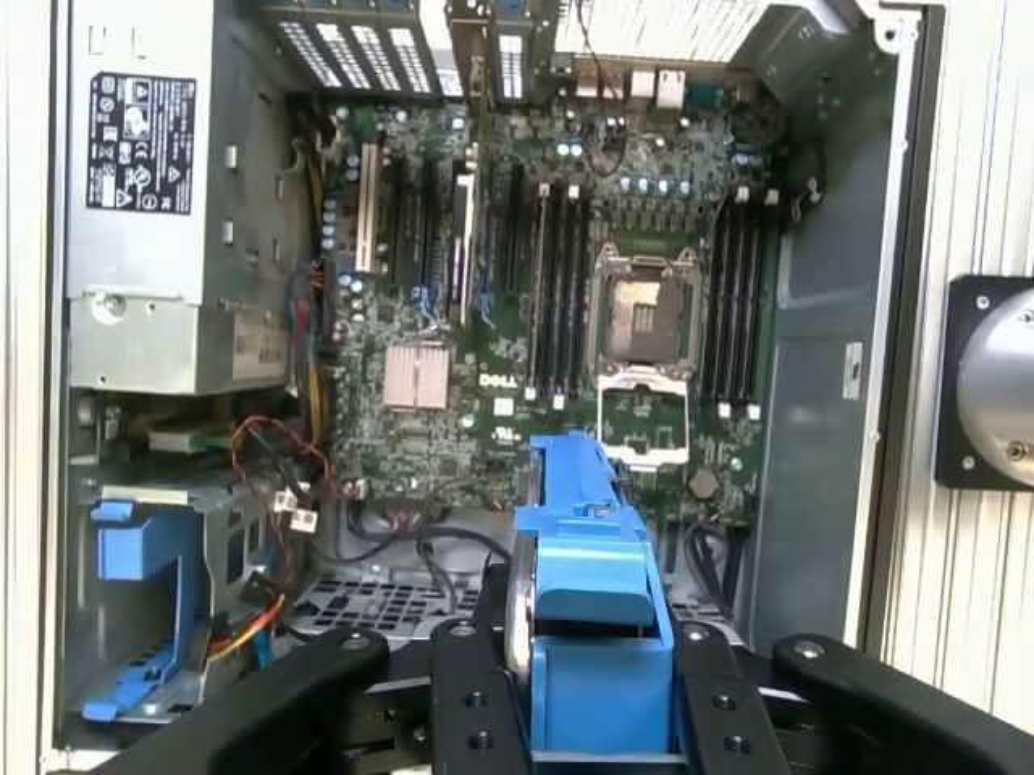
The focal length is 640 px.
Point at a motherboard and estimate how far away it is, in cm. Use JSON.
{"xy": [558, 267], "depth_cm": 45.2}
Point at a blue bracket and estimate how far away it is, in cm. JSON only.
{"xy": [141, 549], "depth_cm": 32.8}
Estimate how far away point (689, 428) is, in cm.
46.5
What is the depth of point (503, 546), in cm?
47.7
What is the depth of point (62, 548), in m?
0.322
